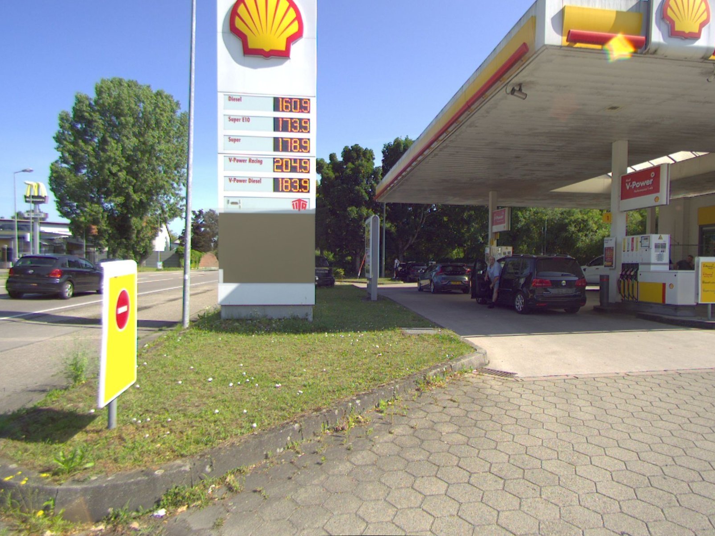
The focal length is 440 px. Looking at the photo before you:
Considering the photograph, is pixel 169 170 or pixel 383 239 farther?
pixel 169 170

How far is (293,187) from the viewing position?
30.7 feet

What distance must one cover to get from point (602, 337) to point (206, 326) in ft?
22.5

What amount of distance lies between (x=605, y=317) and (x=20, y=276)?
52.0 feet

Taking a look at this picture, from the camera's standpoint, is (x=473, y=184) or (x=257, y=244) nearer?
(x=257, y=244)

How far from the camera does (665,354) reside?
20.5 ft

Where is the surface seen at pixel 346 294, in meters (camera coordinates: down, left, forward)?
(0.82, 0.32, 14.46)

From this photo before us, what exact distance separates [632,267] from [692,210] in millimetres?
13421

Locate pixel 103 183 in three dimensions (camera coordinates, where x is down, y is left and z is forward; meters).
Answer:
(-10.85, 34.06, 60.42)

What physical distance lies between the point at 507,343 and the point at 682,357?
236 centimetres

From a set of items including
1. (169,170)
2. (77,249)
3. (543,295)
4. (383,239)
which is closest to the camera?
(543,295)

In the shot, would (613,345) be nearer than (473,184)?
Yes

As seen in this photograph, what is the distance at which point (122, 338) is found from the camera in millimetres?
6938

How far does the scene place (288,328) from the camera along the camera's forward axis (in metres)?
7.55

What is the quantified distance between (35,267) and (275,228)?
28.5 feet

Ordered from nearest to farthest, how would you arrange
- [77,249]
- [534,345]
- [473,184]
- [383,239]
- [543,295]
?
[534,345], [543,295], [473,184], [383,239], [77,249]

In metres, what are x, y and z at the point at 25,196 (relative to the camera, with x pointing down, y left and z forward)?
(-6.68, 32.32, 44.28)

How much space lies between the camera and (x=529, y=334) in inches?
307

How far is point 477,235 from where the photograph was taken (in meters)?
37.5

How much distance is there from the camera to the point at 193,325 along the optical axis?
781 centimetres

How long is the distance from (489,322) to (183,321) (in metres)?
5.98

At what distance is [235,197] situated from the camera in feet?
30.4

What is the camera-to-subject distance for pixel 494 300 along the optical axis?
13271mm
